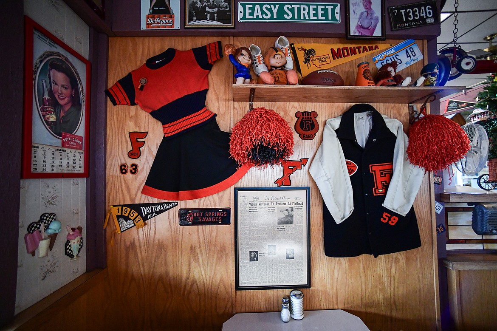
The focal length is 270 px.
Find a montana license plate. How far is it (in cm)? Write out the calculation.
Pixel: (400, 55)
Edges: (373, 61), (420, 50)
Size in pixels = √((420 − 373)² + (61 − 50)²) = 48 px
Real size ≈ 33.0 cm
Depth = focal length × real size / size in pixels = 270 × 33.0 / 48 = 185.6 cm
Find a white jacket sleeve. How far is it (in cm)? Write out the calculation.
Pixel: (333, 173)
Edges: (326, 122), (340, 222)
Size in pixels = √((340 − 326)² + (222 − 122)²) = 101 px
Real size ≈ 63.4 cm
Depth = focal length × real size / size in pixels = 270 × 63.4 / 101 = 169.5 cm
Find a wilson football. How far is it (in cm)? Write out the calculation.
Pixel: (323, 78)
Edges: (302, 78), (343, 78)
Size in pixels = 343 − 302 = 41 px
Real size ≈ 24.3 cm
Depth = focal length × real size / size in pixels = 270 × 24.3 / 41 = 160.0 cm
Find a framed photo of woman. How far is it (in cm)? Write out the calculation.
Pixel: (55, 107)
Edges: (46, 29), (59, 176)
Size in pixels = √((59 − 46)² + (176 − 29)²) = 148 px
Real size ≈ 73.6 cm
Depth = focal length × real size / size in pixels = 270 × 73.6 / 148 = 134.3 cm
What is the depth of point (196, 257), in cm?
170.3
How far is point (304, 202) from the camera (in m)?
1.73
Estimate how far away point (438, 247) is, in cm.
181.5
